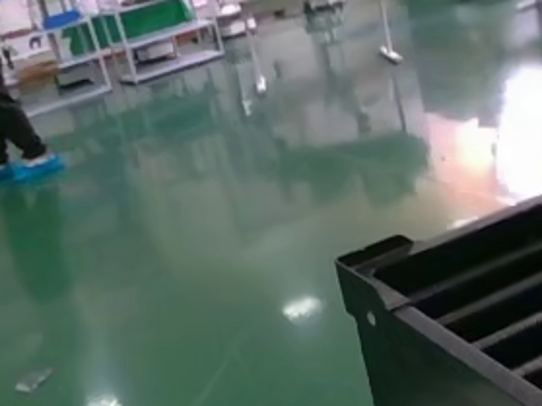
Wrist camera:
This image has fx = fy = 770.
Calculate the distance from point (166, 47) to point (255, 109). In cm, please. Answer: That's roughly 190.1 centimetres.
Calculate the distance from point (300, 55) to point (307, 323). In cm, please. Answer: That's roughly 369.6 centimetres.
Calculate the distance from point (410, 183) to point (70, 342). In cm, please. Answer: That's roughly 139.9 centimetres.
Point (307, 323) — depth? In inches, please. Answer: The camera is 86.2 inches from point (307, 323).
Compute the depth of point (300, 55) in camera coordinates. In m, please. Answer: It's about 5.599 metres away.
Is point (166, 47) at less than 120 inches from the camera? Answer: No
